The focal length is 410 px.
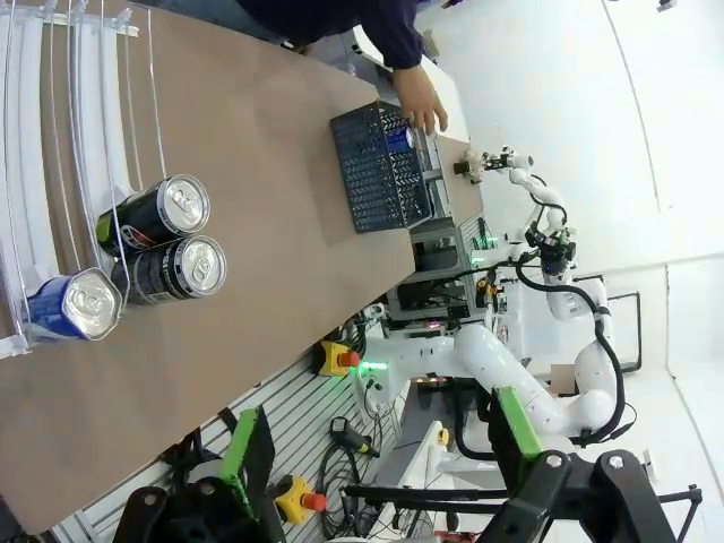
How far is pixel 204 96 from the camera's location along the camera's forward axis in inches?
21.99

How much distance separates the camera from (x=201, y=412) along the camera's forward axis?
19.57 inches

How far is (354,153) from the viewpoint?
2.956 ft

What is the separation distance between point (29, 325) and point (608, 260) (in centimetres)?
444.9

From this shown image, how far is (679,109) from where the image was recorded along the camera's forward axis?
3.006 m

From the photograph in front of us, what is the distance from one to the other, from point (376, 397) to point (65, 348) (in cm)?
90.2

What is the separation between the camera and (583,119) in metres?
3.532

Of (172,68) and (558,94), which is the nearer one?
(172,68)

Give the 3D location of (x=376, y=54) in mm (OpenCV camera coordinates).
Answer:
(41, -674, 1118)

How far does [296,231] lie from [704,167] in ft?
14.283

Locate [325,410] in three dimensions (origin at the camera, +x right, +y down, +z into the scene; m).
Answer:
(-0.091, 0.324, 0.971)

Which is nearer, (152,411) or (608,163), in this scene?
(152,411)

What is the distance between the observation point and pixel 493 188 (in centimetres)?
389.2

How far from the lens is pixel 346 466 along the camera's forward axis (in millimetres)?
1011

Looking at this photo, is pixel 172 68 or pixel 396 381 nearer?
pixel 172 68

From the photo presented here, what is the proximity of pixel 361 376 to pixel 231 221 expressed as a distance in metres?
0.652

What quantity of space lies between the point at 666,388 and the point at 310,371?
4.076 meters

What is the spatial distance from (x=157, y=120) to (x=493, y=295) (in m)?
2.764

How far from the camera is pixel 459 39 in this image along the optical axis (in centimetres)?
389.7

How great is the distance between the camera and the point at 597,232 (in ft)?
12.160

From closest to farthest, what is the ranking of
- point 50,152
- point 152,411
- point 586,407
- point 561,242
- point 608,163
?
point 50,152
point 152,411
point 586,407
point 561,242
point 608,163

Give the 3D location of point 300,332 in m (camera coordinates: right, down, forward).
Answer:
(-0.109, 0.095, 0.714)

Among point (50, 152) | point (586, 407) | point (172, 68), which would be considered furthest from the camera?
point (586, 407)
